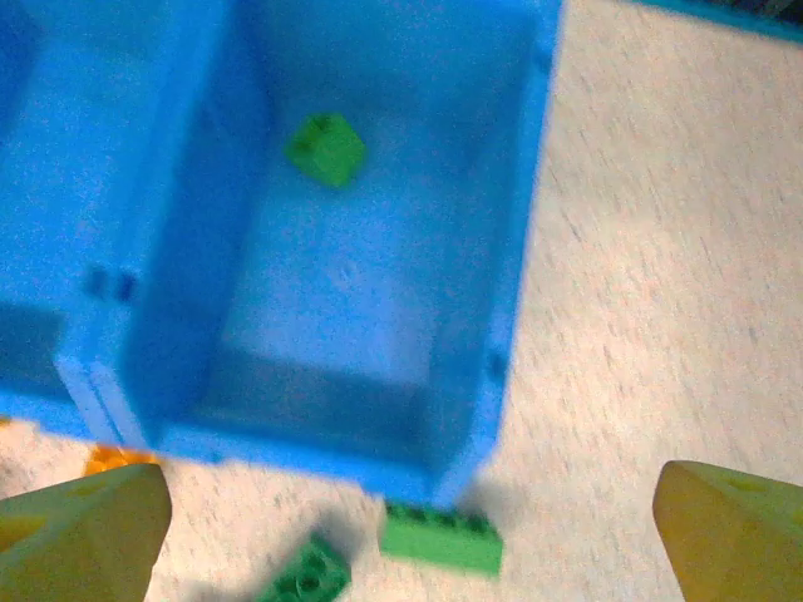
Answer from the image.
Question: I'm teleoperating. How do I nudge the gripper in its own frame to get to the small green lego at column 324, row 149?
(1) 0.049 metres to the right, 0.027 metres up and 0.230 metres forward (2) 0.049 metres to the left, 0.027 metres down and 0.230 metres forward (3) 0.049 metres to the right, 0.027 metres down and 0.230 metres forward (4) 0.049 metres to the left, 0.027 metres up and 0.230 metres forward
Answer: (4)

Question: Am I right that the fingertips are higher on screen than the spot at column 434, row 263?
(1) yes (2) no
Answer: (2)

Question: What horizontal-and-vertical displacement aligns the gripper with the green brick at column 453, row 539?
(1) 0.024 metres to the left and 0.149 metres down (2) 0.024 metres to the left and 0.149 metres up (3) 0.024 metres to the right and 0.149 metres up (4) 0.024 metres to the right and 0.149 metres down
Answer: (4)

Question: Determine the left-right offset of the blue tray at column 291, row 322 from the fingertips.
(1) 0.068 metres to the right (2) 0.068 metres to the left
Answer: (2)

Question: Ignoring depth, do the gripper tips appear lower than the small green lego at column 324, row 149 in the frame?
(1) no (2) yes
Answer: (2)

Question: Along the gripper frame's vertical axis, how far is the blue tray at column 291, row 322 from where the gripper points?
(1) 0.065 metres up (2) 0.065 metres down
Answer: (2)

